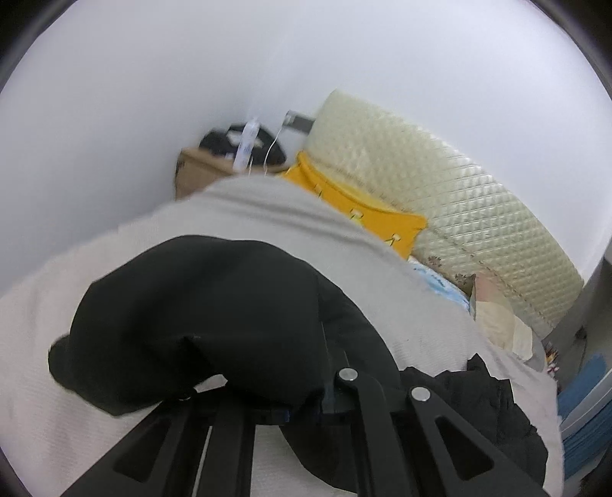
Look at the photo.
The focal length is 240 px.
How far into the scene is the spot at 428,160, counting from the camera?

About 31.9 inches.

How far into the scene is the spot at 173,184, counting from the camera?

About 38.7 inches.

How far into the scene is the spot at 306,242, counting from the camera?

About 24.2 inches.

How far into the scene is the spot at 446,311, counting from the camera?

About 23.1 inches.

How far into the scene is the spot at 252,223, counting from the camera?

About 23.5 inches.

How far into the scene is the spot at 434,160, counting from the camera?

About 31.5 inches.

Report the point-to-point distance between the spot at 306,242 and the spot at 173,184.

Around 32.3 inches.

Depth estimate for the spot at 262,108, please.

42.4 inches or so.

